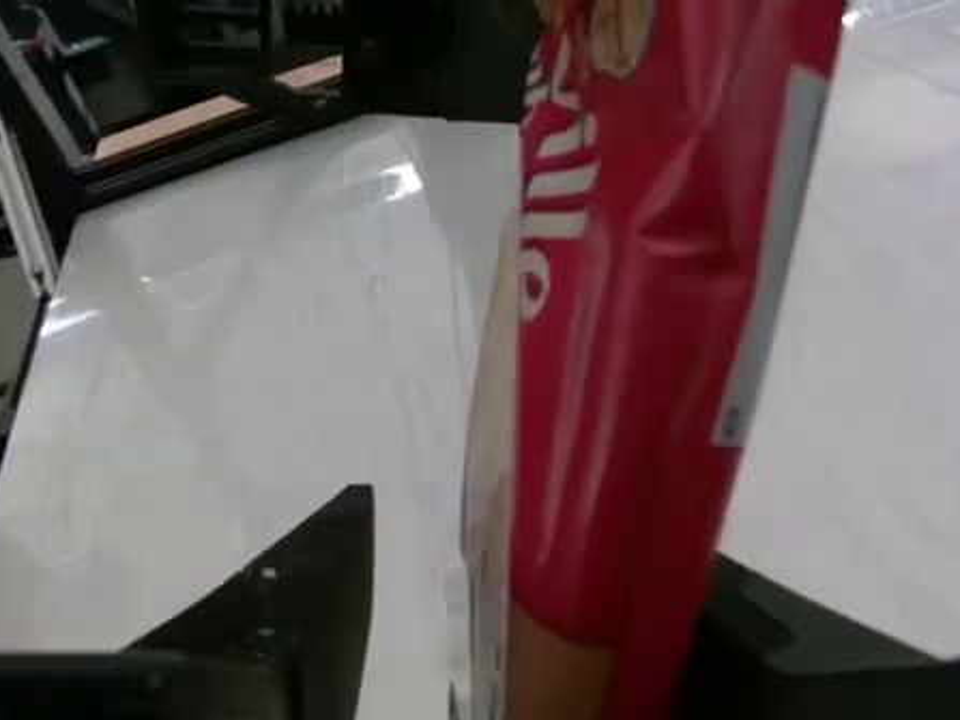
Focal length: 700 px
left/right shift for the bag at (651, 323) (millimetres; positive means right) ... 10
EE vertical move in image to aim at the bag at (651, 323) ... up
